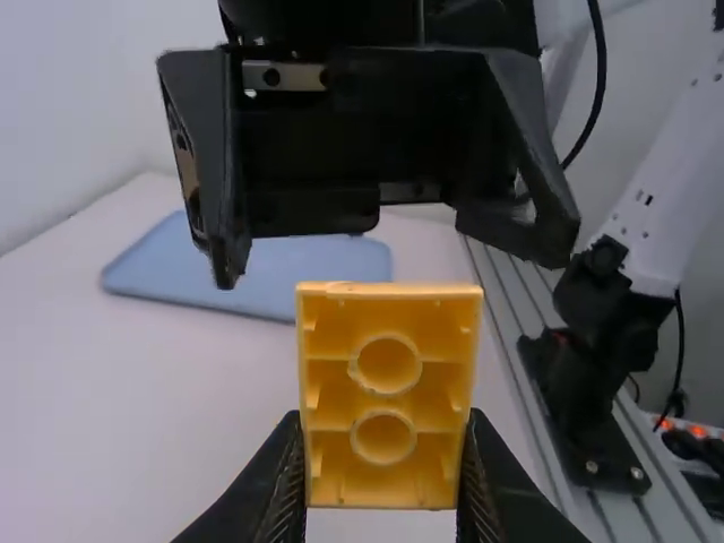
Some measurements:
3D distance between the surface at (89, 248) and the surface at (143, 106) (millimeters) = 376
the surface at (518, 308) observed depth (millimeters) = 641
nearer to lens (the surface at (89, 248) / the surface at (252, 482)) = surface at (252, 482)
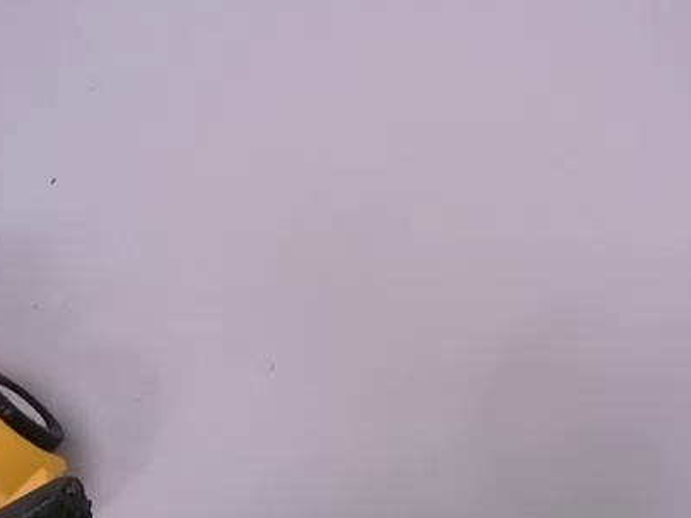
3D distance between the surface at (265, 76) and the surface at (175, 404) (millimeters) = 110
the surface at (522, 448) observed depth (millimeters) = 179
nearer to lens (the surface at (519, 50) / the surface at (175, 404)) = surface at (175, 404)
